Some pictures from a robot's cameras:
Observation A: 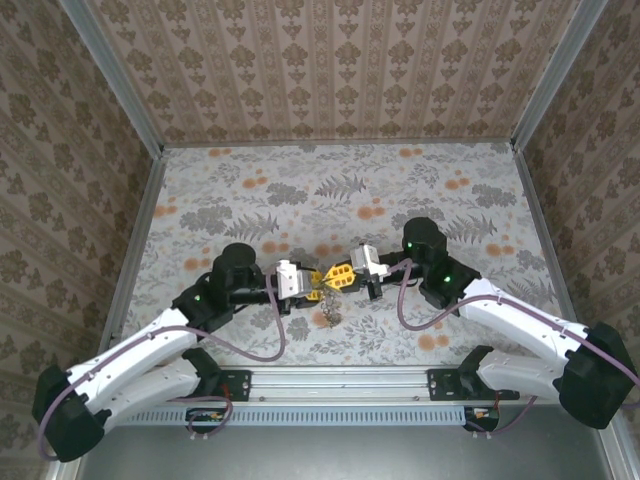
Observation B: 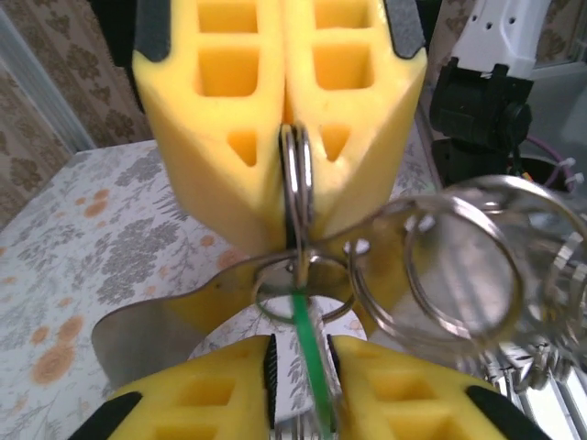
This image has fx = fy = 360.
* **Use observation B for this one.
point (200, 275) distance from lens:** 43.2 centimeters
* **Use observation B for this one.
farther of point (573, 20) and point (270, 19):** point (573, 20)
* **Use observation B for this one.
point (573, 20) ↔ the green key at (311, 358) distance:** 71.1 centimeters
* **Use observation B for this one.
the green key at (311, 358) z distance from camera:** 7.4 centimeters
